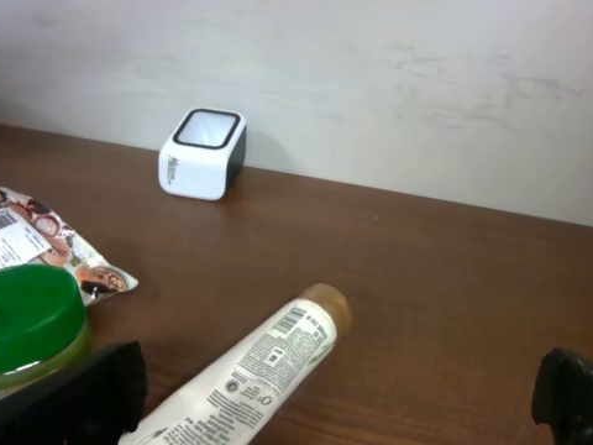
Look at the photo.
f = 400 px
Which edge of the image, left or right, is the gripper closer to than the tube is?
[a] right
[b] left
[a] right
Which side of centre, right or left, is the only one the ribbed green lid is present in?
[a] right
[b] left
[b] left
With pixel columns counted from the left edge, is the centre column minus the ribbed green lid's column negative or positive?
[a] positive
[b] negative
[a] positive
